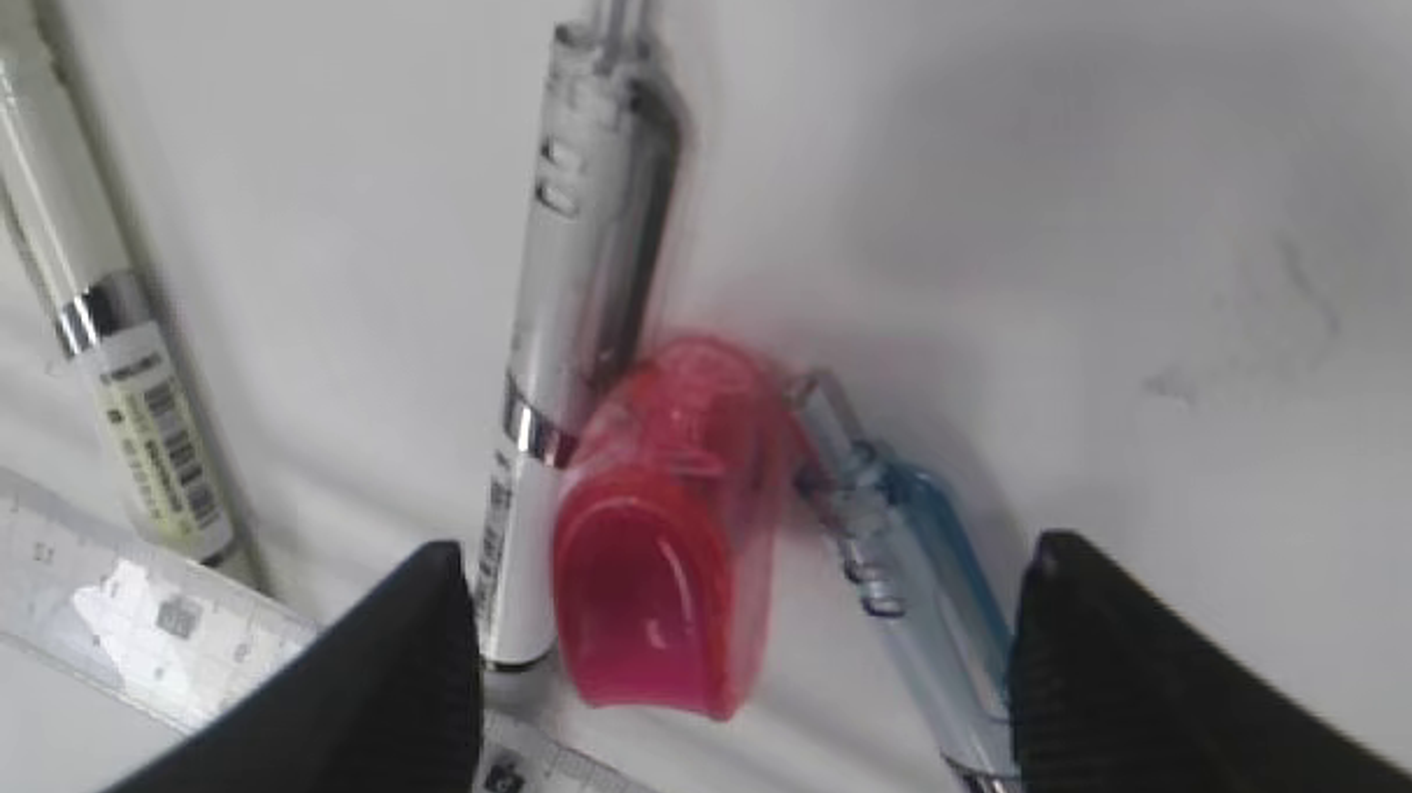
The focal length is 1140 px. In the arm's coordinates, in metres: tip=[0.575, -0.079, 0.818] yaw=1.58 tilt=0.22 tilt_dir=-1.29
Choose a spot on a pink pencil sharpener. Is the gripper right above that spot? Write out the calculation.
Pink pencil sharpener: at (664, 556)
Where the gripper would land: (738, 569)
Error right in the image ≈ -0.006 m
Error up in the image ≈ 0.007 m
Image right, in the arm's axes = (cos(yaw), sin(yaw)) = (cos(1.58), sin(1.58)) = (-0.009, 1.000)
Image up, in the arm's axes = (-sin(yaw), cos(yaw)) = (-1.000, -0.009)
Move = error right · image right + error up · image up = -0.006 · (-0.009, 1.000) + 0.007 · (-1.000, -0.009) = (-0.007, -0.006) m
New position = tip + move = (0.575, -0.079) + (-0.007, -0.006) = (0.568, -0.085) m
Length of the move = √((-0.007)² + (-0.006)²) = 0.009 m
Lined up (within 0.02 m)? 0.009 < 0.02, so yes
